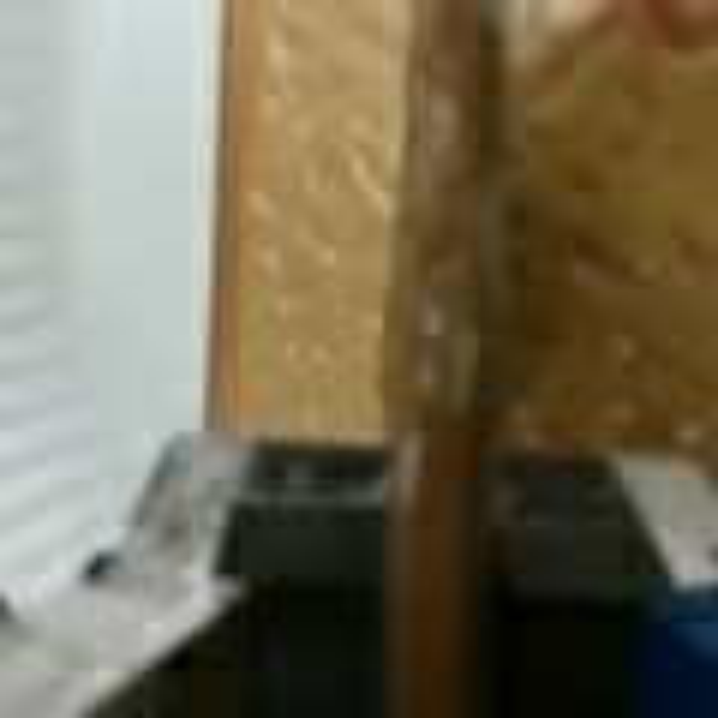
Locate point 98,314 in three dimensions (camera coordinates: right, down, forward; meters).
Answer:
(-0.050, -0.013, 0.158)

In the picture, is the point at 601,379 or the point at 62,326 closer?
the point at 601,379

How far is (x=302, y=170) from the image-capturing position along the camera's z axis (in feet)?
0.35

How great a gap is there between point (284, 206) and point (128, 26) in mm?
53

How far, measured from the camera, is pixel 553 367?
0.10 meters

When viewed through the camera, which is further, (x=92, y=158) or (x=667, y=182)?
(x=92, y=158)

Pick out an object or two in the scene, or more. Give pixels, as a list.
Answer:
- patty (439,373)

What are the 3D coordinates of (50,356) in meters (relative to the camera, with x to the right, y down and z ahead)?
(-0.059, -0.006, 0.161)

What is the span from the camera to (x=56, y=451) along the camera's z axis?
0.535ft

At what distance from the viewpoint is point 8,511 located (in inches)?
6.54

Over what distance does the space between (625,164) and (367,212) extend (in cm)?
3.0

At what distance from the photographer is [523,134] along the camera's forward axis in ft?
0.30

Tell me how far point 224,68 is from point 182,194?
3.2 centimetres

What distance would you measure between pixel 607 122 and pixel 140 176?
84mm

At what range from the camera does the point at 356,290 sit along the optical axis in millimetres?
107

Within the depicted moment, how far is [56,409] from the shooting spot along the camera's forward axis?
16.2 cm

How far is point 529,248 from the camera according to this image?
9.5 cm
